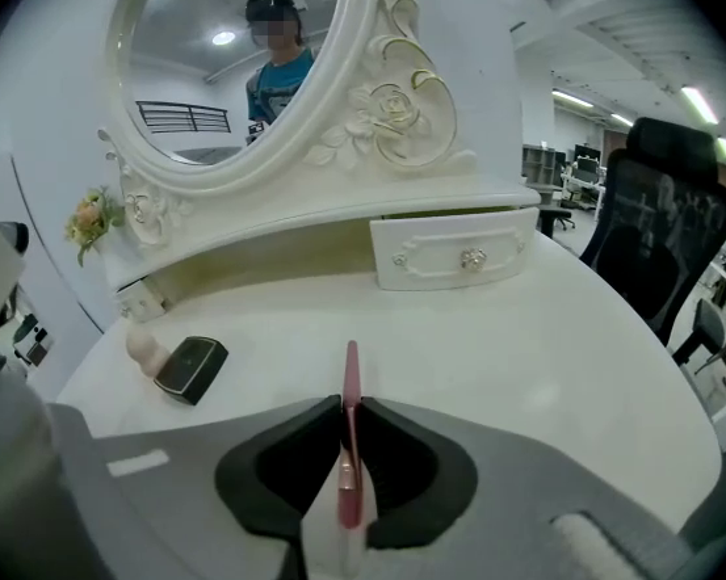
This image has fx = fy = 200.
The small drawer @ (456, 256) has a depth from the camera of 0.172 m.
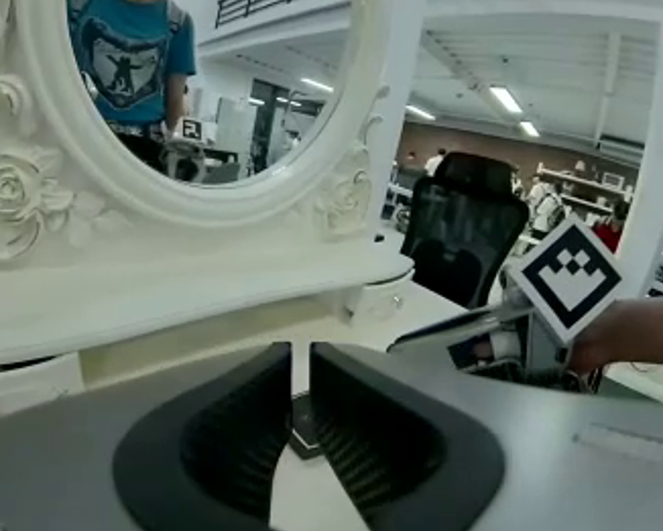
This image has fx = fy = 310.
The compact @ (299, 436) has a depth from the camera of 0.292 m.
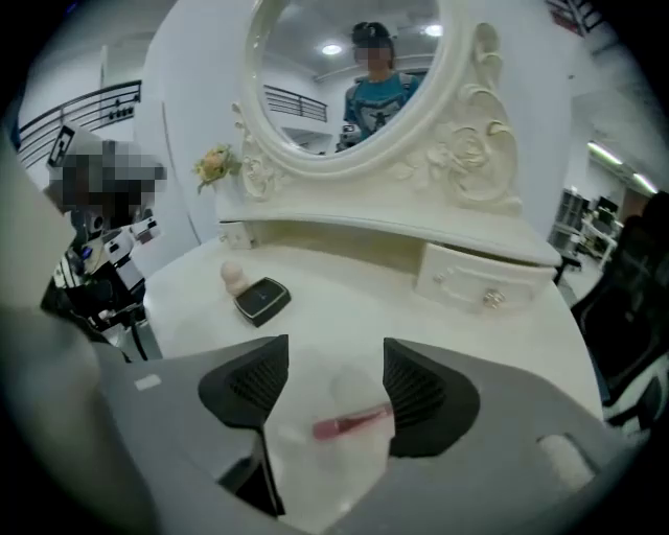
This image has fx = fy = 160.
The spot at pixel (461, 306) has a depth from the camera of 0.158 m.
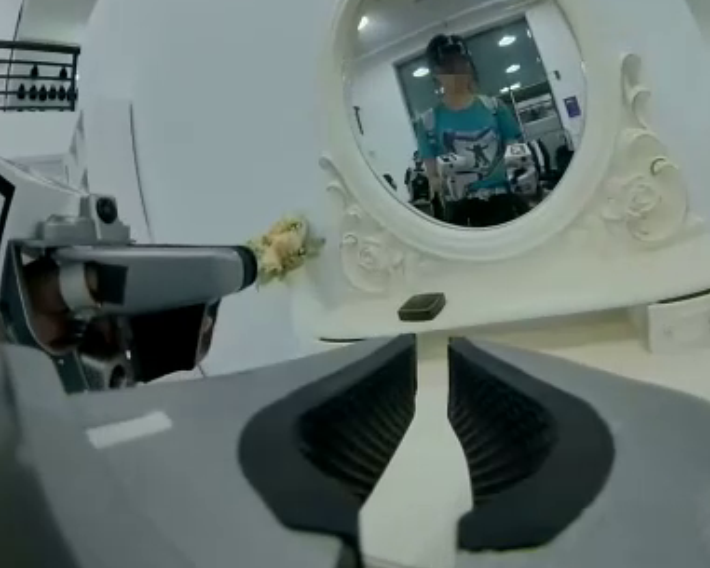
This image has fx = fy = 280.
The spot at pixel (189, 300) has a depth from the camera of 0.146 m.
